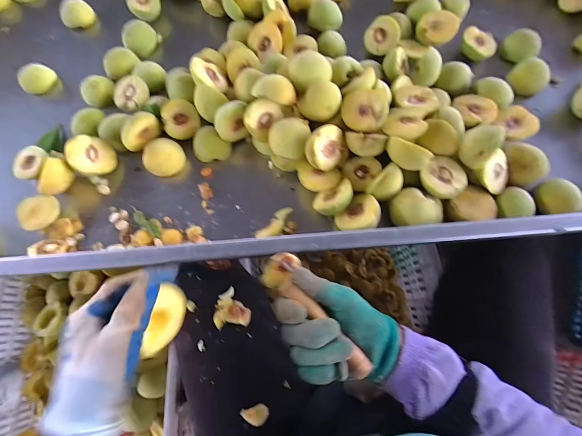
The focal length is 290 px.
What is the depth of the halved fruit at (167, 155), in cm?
43.7
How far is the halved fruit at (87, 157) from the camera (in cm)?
42.9
